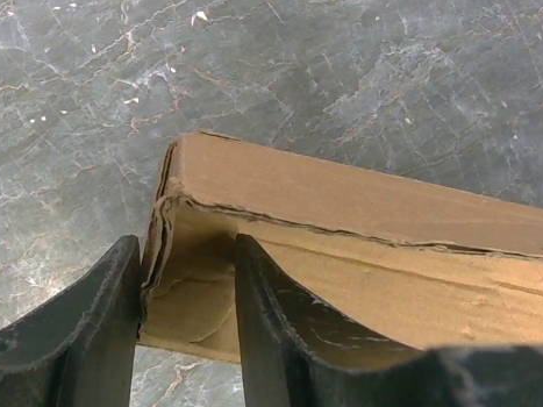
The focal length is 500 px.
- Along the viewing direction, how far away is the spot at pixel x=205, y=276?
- 5.9 inches
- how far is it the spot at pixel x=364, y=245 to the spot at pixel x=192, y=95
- 7.9 inches
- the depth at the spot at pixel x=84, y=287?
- 3.9 inches
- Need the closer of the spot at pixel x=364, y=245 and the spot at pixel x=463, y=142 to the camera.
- the spot at pixel x=364, y=245
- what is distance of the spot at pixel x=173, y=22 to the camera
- 12.7 inches
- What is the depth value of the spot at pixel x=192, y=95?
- 12.8 inches
